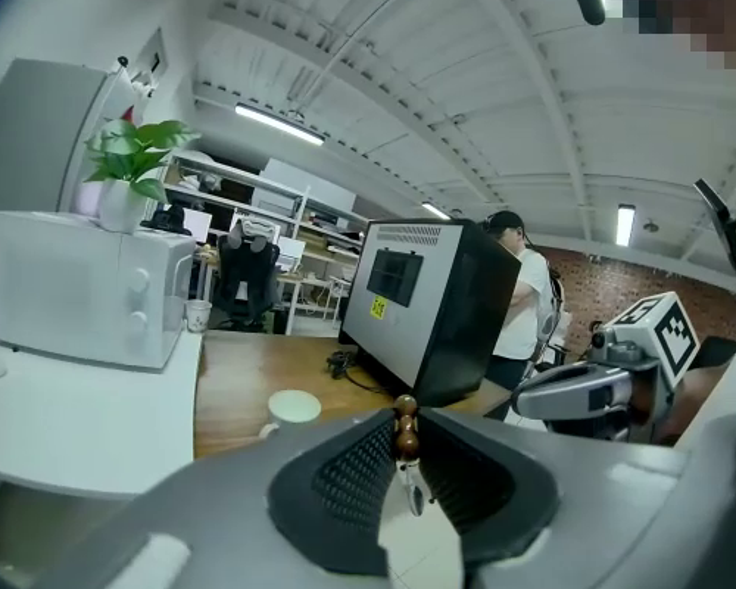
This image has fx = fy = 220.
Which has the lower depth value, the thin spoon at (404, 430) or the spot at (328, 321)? The thin spoon at (404, 430).
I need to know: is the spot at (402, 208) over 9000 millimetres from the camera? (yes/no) No.
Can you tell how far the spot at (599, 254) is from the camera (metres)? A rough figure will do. 2.52 metres.
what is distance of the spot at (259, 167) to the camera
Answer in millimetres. 3874 millimetres.
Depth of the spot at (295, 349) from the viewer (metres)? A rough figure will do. 0.72 metres.
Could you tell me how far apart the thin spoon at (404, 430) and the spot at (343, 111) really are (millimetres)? 3403 millimetres.
